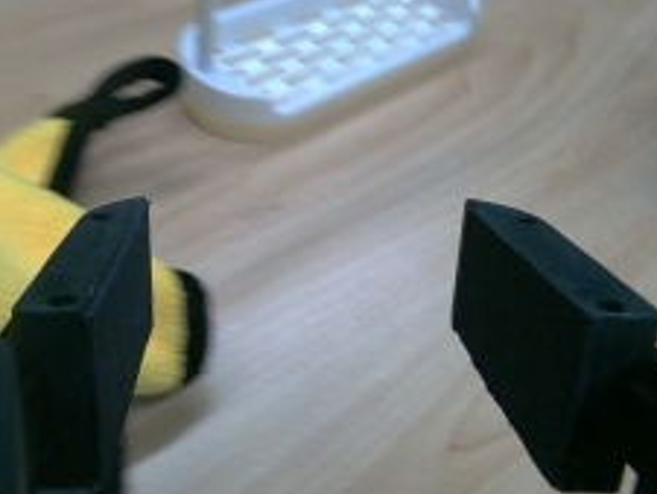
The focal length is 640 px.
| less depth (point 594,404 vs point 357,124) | Point 594,404. |
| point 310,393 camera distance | 0.203 metres. |
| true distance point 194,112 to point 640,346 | 0.226 metres. |
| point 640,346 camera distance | 0.075 metres. |
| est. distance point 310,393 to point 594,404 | 0.134 metres. |
